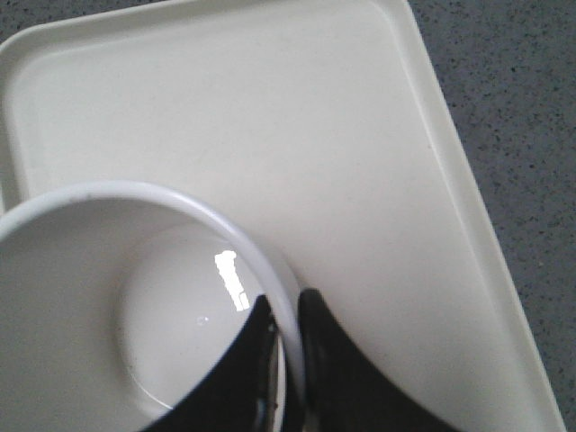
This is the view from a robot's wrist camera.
<question>Guess how far the spot at (128,263) is from the lens.</question>
<answer>about 17.5 centimeters</answer>
<question>Tell me if the spot at (361,208) is nearer to the camera than 12 centimeters.</question>
<answer>no</answer>
<question>Need the closer of the spot at (98,191) and the spot at (109,233) to the camera.</question>
<answer>the spot at (98,191)</answer>
<question>The spot at (268,14) from the spot at (348,184), distance?</question>
<answer>about 10.2 centimeters</answer>
<question>Depth to the spot at (268,14), please.</question>
<answer>about 24.2 centimeters</answer>
<question>Depth reading at the spot at (348,184)?</question>
<answer>about 22.9 centimeters</answer>
<question>Checking: how far is the spot at (292,135) from my camera right now?</question>
<answer>about 23.2 centimeters</answer>
